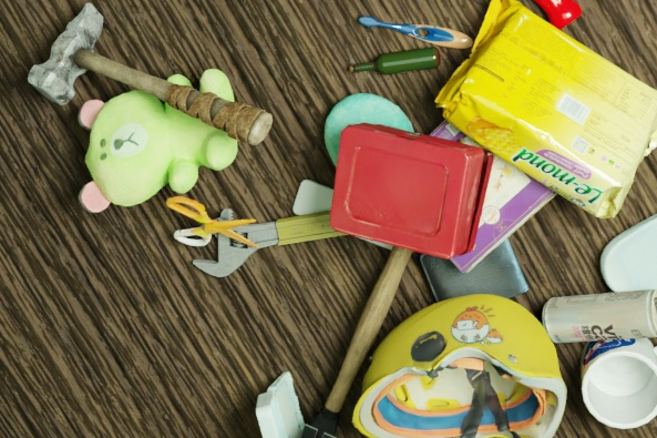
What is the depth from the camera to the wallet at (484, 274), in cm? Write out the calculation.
Edges: (428, 284), (520, 267)
Real size parallel to the image plane: about 11.1 cm
Size in pixels = sqrt((520 - 428)^2 + (284 - 267)^2) = 94 px
Focal length: about 1020 px
Depth = focal length * real size / size in pixels = 1020 * 11.1 / 94 = 120.4 cm
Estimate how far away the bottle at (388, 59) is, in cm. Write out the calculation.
Edges: (349, 70), (439, 56)
Real size parallel to the image plane: about 10.4 cm
Size in pixels = sqrt((439 - 349)^2 + (70 - 56)^2) = 91 px
Depth = focal length * real size / size in pixels = 1020 * 10.4 / 91 = 116.6 cm
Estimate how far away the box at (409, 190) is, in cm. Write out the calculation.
Edges: (335, 172), (482, 205)
Real size parallel to the image plane: about 16.7 cm
Size in pixels = sqrt((482 - 335)^2 + (205 - 172)^2) = 151 px
Depth = focal length * real size / size in pixels = 1020 * 16.7 / 151 = 112.8 cm
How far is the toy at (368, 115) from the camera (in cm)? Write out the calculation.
Edges: (325, 146), (404, 112)
Real size parallel to the image plane: about 10.1 cm
Size in pixels = sqrt((404 - 325)^2 + (146 - 112)^2) = 86 px
Depth = focal length * real size / size in pixels = 1020 * 10.1 / 86 = 119.8 cm
